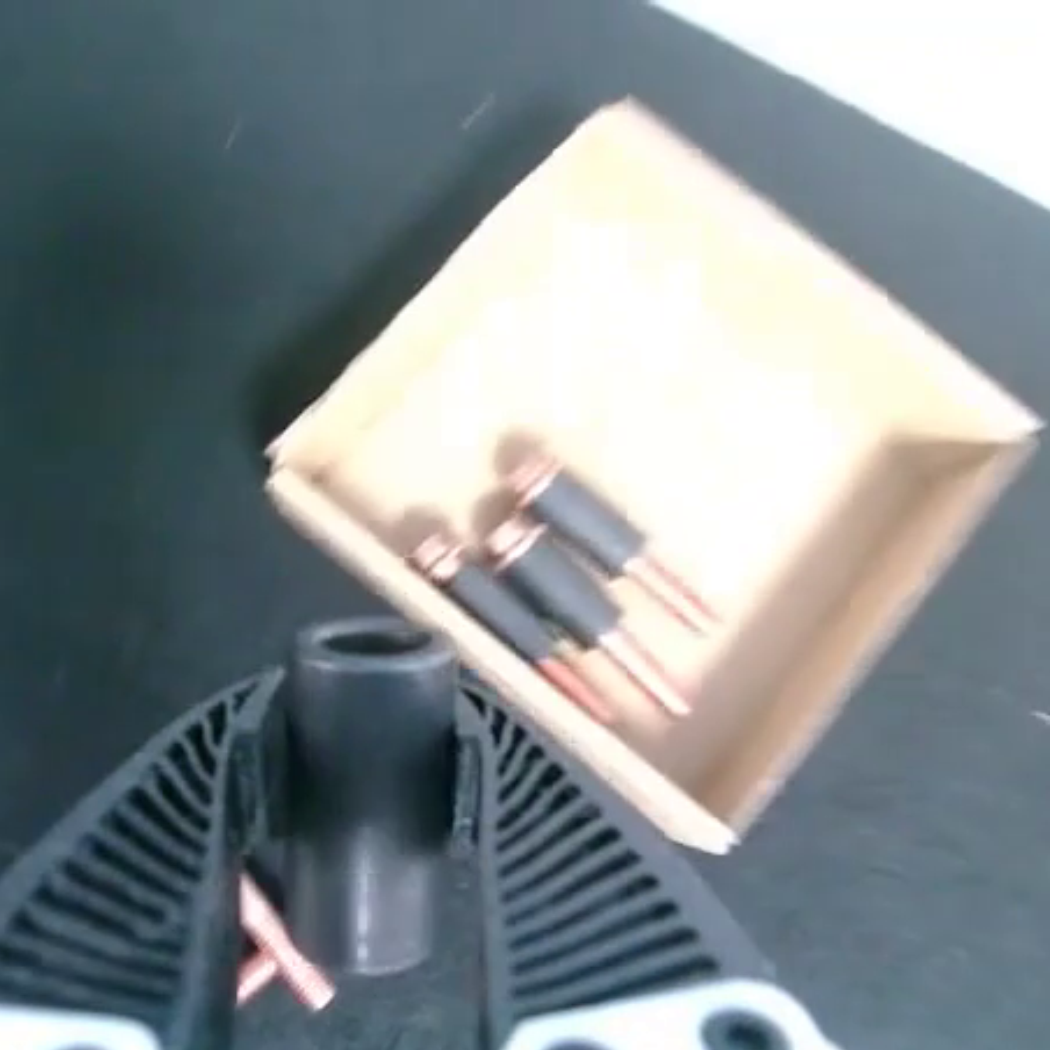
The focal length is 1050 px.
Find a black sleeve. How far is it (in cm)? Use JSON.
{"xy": [363, 814], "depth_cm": 11.9}
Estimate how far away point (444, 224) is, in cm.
36.2
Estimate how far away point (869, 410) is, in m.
0.332
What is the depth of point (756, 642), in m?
0.323
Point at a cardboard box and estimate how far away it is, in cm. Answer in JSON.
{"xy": [777, 384], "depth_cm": 34.1}
